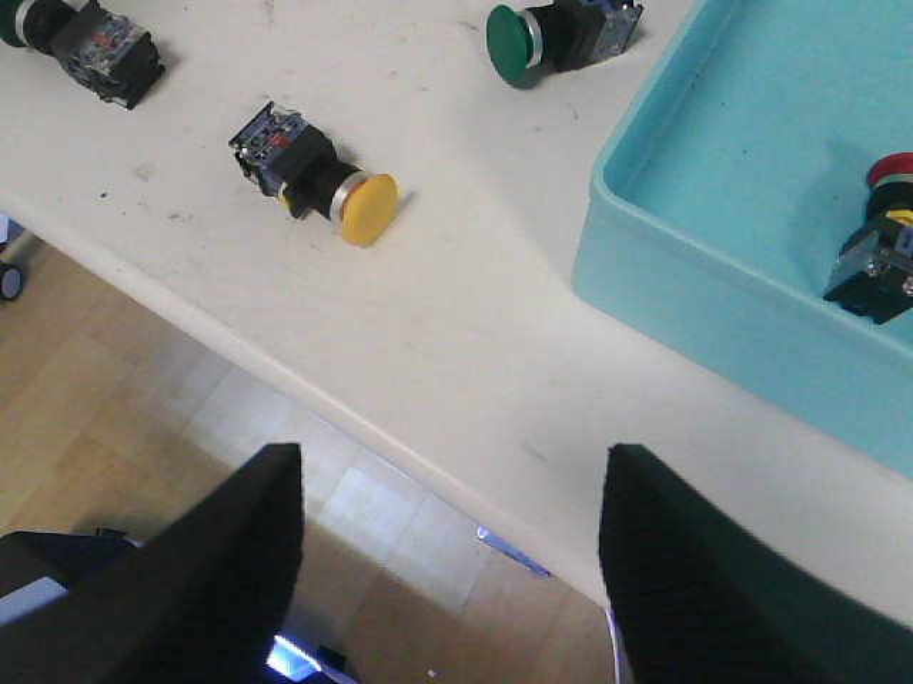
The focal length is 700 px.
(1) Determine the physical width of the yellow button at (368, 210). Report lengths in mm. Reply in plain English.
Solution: I'd say 38 millimetres.
